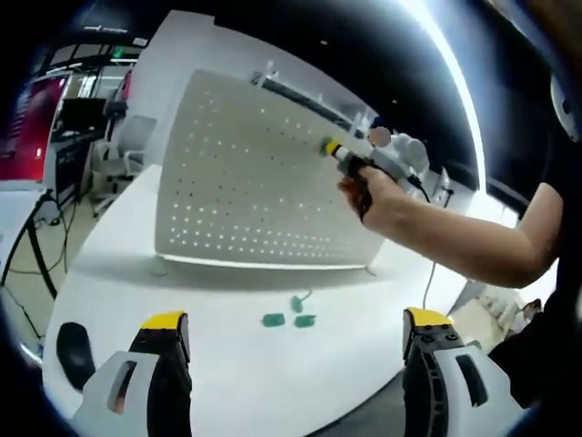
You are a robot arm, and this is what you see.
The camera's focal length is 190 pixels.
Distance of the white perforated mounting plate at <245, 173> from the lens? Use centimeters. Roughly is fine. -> That's 34 centimeters.
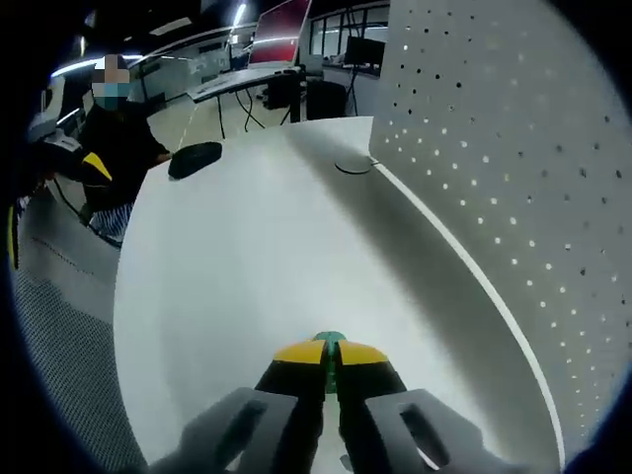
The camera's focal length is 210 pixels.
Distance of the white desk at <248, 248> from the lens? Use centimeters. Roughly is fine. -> That's 19 centimeters.
